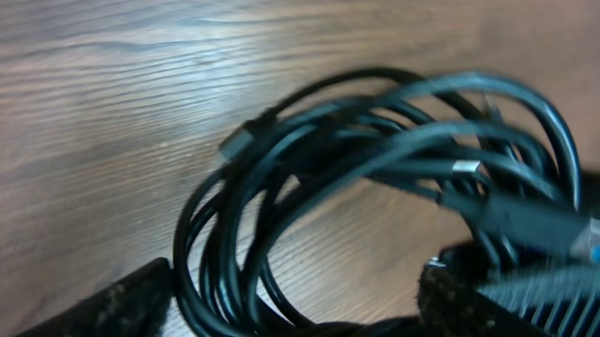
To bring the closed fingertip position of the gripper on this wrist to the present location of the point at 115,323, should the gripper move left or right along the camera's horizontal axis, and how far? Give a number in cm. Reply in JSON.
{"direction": "left", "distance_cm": 4.0}

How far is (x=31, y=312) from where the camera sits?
0.212 m

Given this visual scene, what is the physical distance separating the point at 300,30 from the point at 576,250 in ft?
0.777

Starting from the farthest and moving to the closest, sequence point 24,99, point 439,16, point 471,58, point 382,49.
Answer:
point 471,58 > point 439,16 > point 382,49 > point 24,99

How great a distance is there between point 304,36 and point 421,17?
0.137m

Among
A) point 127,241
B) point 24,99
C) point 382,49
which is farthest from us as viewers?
point 382,49

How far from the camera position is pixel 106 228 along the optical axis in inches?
8.80

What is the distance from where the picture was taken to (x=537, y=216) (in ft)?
0.361

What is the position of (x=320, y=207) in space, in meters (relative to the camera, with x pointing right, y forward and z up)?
(0.018, 0.293, -0.037)

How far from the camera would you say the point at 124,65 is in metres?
0.215

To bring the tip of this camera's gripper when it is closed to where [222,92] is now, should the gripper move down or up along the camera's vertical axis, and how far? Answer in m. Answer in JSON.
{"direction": "up", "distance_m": 0.095}

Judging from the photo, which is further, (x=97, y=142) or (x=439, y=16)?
(x=439, y=16)

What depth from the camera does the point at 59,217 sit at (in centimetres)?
21.1

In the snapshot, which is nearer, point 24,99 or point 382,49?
point 24,99

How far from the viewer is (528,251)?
0.366 ft

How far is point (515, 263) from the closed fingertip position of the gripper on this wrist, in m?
0.082

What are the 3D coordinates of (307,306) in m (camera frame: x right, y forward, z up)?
(0.006, 0.303, -0.137)

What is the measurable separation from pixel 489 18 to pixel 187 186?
380 mm

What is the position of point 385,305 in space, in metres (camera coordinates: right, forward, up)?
(0.096, 0.345, -0.155)

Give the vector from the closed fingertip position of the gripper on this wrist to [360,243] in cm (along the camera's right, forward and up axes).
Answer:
(6.3, 22.3, -4.5)

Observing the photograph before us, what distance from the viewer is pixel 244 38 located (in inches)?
9.64

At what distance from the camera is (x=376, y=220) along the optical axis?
0.323 meters

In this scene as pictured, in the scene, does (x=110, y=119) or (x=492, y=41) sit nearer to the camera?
(x=110, y=119)

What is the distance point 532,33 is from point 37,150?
530 millimetres

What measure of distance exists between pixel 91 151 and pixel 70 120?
0.024 metres

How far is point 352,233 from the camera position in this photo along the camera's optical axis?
1.027ft

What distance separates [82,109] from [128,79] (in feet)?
0.120
